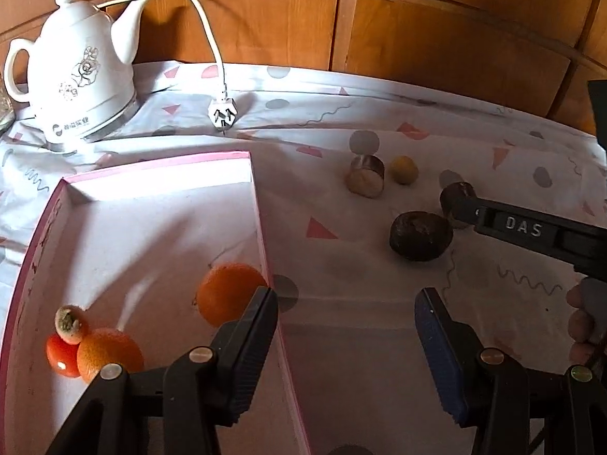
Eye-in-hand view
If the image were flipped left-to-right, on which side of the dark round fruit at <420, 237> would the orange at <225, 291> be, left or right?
Right
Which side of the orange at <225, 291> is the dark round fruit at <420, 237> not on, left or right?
Left
